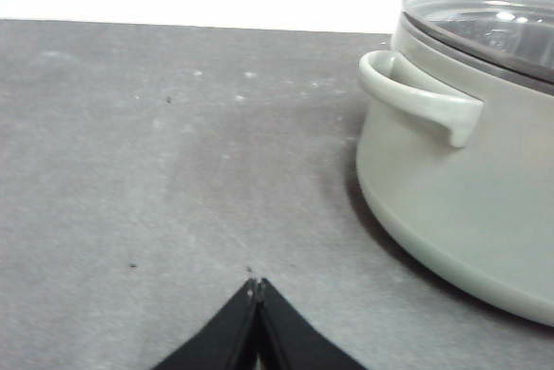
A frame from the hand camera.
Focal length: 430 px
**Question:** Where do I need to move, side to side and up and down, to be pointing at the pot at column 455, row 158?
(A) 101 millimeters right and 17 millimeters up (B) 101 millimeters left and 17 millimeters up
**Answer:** A

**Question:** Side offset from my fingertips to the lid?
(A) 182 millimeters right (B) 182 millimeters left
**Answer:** A

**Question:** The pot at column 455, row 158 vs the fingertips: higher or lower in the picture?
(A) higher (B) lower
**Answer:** A

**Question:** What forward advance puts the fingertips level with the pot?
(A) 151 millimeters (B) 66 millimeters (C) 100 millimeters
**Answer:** C

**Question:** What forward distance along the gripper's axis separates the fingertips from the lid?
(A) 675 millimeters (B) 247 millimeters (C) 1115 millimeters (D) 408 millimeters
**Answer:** B

